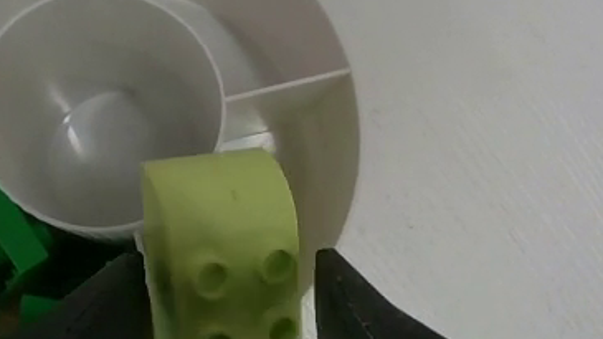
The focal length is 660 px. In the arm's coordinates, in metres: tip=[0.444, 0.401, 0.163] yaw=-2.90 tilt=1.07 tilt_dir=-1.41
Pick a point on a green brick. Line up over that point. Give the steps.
Green brick: at (218, 210)
Spot straight below the gripper: (229, 266)
Offset right in the image ≈ -0.003 m
Offset up in the image ≈ 0.011 m
Image right, in the arm's axes = (cos(yaw), sin(yaw)) = (cos(-2.90), sin(-2.90)) = (-0.971, -0.239)
Image up, in the arm's axes = (-sin(yaw), cos(yaw)) = (0.239, -0.971)
Move = offset right × image right + offset up × image up = -0.003 × (-0.971, -0.239) + 0.011 × (0.239, -0.971) = (0.006, -0.010) m
New position = tip + move = (0.444, 0.401) + (0.006, -0.010) = (0.450, 0.391) m
Length of the move = √(0.006² + (-0.010)²) = 0.012 m
Lined up already (within 0.02 m)? 0.012 < 0.02, so yes
